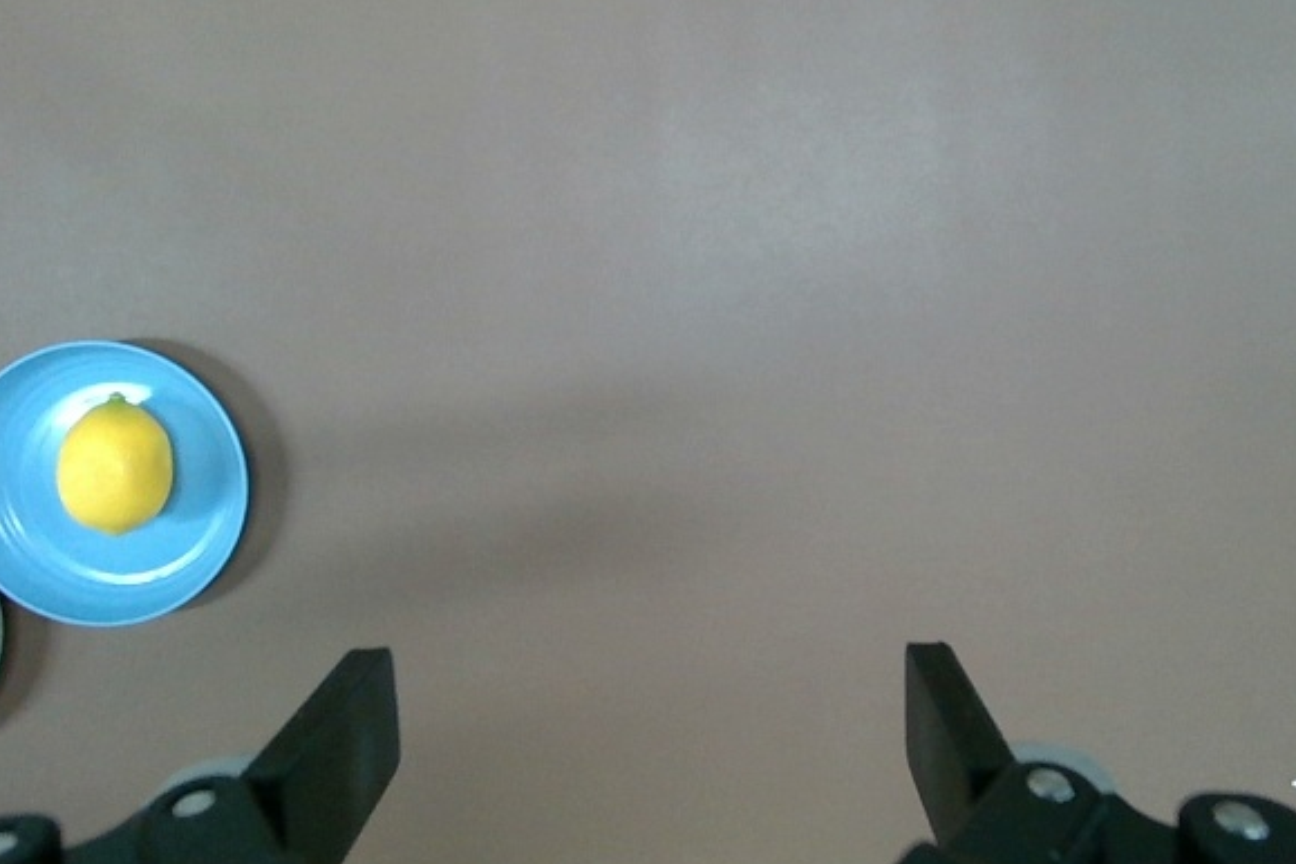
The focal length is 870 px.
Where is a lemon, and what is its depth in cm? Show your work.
Location: (115, 468)
Endpoints: (72, 426), (158, 511)
Apparent span = sqrt((158 - 72)^2 + (511 - 426)^2) = 121 px
Actual span: about 7.6 cm
Distance = focal length * actual span / apparent span = 870 * 7.6 / 121 = 54.6 cm
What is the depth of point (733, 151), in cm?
61.3
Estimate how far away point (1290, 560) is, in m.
0.649
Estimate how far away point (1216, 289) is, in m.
0.631
